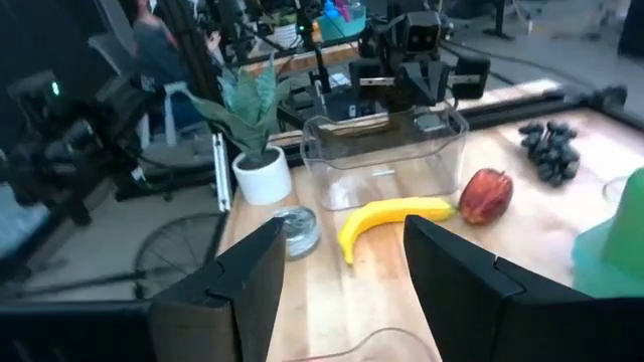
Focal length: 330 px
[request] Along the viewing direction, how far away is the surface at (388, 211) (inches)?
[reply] 18.4 inches
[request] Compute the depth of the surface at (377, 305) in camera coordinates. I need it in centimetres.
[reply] 38.0 centimetres
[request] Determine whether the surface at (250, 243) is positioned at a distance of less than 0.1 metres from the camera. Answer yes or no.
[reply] yes
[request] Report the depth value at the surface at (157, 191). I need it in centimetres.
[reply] 71.3 centimetres
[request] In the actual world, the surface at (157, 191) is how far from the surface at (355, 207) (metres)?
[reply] 0.450 metres
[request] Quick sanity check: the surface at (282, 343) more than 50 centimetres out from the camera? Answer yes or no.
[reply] no
